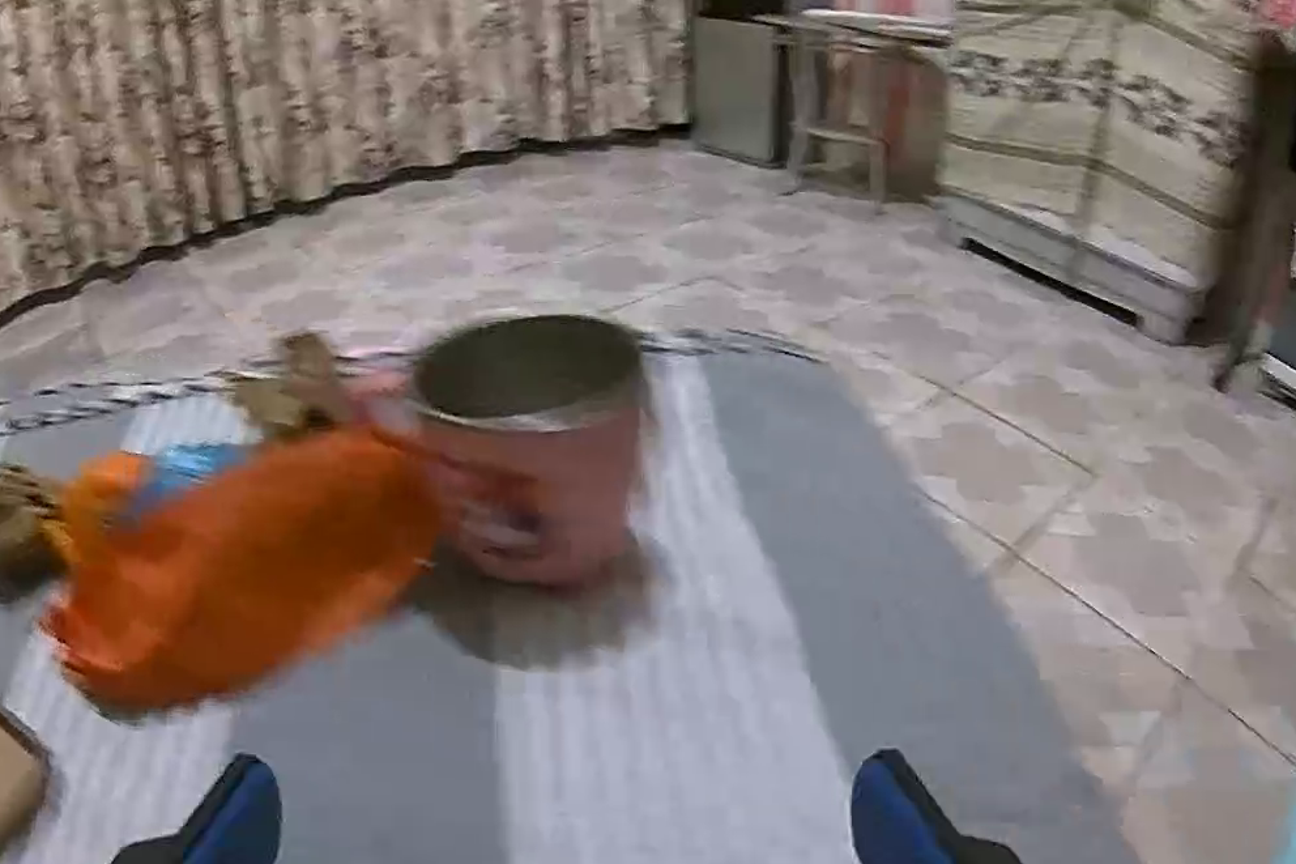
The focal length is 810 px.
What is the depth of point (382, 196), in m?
2.301
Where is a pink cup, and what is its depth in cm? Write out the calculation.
Position in the image: (562, 510)
Opposite edges: (422, 450), (640, 450)
Apparent size = 640 - 422 = 218 px
True size: about 6.4 cm
Distance from the camera = focal length * true size / apparent size = 810 * 6.4 / 218 = 23.8 cm
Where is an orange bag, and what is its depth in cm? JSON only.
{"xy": [286, 552], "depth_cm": 24.2}
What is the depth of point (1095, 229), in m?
1.493
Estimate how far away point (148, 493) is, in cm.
23.8
